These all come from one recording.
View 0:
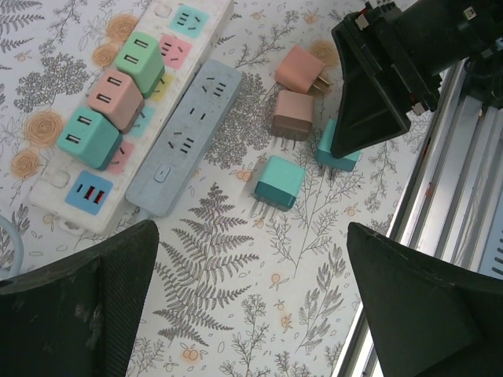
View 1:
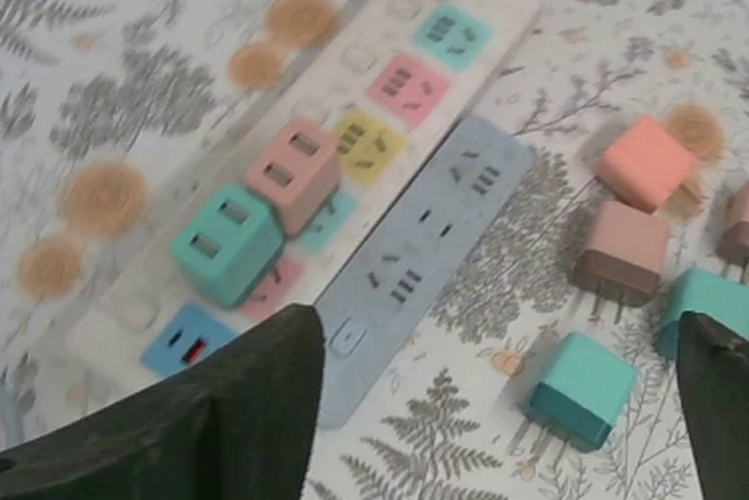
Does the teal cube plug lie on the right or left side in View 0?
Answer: Left
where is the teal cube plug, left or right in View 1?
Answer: Right
